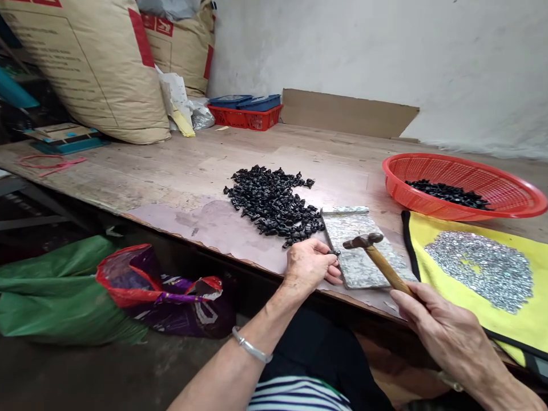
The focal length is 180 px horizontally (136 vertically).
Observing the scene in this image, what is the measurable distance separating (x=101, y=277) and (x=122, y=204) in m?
0.231

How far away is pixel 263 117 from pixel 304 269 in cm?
86.5

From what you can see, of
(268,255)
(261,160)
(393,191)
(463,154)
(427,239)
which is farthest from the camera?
(463,154)

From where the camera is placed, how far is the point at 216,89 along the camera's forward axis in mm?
941

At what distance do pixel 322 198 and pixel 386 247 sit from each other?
204 mm

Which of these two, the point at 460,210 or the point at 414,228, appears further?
the point at 414,228

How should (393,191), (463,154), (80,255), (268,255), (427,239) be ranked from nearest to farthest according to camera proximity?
(268,255), (427,239), (393,191), (80,255), (463,154)

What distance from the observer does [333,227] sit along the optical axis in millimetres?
373

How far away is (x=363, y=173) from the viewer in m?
0.583

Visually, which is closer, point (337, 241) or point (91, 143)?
point (337, 241)

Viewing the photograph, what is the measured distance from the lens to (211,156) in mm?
642

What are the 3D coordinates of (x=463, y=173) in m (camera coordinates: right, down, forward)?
(0.525, -0.118, 0.499)

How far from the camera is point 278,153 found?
0.681m

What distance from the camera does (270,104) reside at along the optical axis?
0.776 meters

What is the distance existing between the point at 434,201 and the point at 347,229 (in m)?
0.177

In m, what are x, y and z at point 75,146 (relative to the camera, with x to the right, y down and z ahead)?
(-0.713, -0.279, 0.642)

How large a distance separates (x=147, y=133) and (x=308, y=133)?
27.43 inches

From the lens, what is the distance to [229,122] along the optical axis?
888 mm

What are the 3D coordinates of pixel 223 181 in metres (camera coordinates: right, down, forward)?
(-0.145, -0.089, 0.513)

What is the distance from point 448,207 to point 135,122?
966 millimetres

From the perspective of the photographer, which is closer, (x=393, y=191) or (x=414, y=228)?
(x=414, y=228)

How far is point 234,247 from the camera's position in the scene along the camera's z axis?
0.342 m

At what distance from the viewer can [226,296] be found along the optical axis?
724mm
